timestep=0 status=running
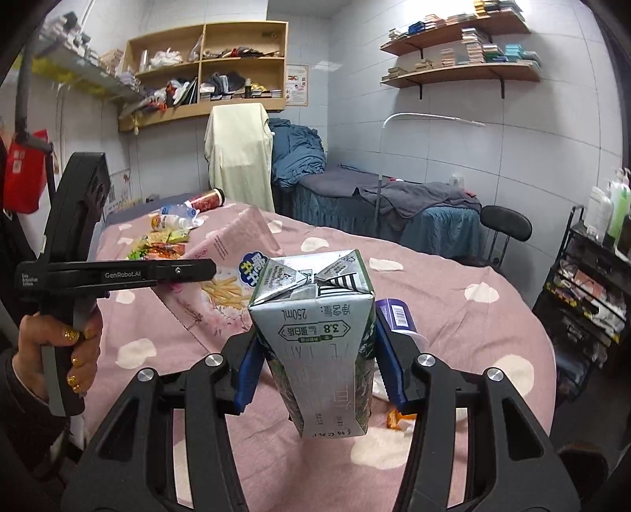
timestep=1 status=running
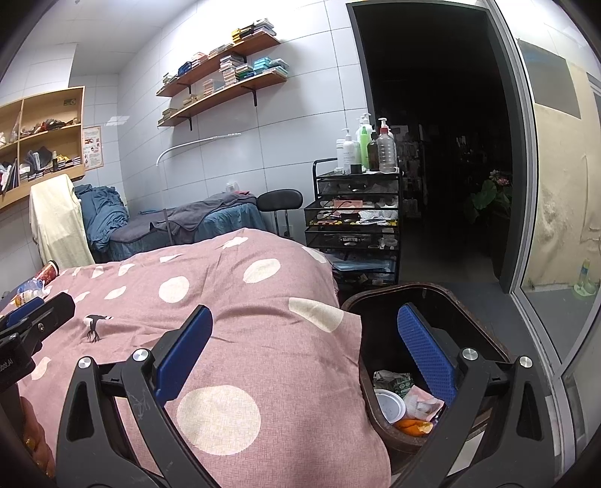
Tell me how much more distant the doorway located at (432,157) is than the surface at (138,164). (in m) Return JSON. {"estimate_m": 0.59}
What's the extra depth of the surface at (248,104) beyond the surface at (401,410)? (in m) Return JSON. {"estimate_m": 1.07}
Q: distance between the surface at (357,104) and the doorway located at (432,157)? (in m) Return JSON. {"estimate_m": 2.15}
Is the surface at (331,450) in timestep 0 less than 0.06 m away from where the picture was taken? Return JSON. {"estimate": false}
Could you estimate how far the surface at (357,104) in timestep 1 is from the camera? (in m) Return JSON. {"estimate_m": 1.15}
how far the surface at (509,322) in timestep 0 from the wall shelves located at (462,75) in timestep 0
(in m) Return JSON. {"estimate_m": 1.46}
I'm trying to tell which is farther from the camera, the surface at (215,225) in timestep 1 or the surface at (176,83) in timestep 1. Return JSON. {"estimate": "surface at (176,83) in timestep 1"}
